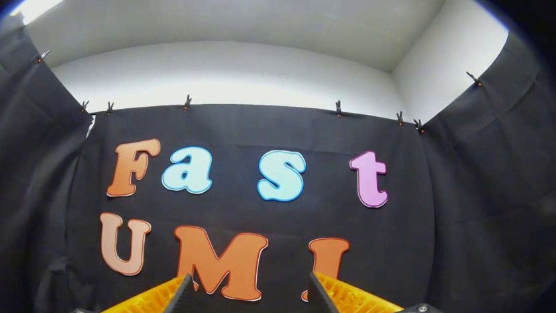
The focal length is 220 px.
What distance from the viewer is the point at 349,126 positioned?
100.8 centimetres

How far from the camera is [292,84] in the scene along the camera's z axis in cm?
257.9

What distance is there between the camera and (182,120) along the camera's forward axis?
3.209ft

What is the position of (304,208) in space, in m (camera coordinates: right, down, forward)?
(0.099, 0.215, 0.780)

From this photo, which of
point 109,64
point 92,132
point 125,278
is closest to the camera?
point 125,278

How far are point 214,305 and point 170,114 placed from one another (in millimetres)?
1021

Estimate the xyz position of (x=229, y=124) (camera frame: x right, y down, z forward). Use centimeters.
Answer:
(-21.4, -16.7, 95.9)

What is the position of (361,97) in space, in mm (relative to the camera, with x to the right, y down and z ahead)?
(1144, -945, 2787)

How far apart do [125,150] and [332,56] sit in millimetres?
3232

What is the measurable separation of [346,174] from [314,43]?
2815 millimetres

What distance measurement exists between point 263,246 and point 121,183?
0.703 m

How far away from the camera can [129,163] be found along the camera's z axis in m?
0.848

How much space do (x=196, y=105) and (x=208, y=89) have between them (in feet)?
4.659

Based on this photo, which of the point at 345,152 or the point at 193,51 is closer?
the point at 345,152

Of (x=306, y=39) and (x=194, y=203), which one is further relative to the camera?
(x=306, y=39)

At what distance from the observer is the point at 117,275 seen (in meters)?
0.635

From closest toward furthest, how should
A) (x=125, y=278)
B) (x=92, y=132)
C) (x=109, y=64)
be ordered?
(x=125, y=278)
(x=92, y=132)
(x=109, y=64)

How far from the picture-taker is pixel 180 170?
2.732ft

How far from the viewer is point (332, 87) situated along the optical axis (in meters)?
2.732

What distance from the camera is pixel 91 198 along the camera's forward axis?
0.777 m

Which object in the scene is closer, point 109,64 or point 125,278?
point 125,278

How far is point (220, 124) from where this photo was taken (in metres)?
0.957

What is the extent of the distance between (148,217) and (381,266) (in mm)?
966
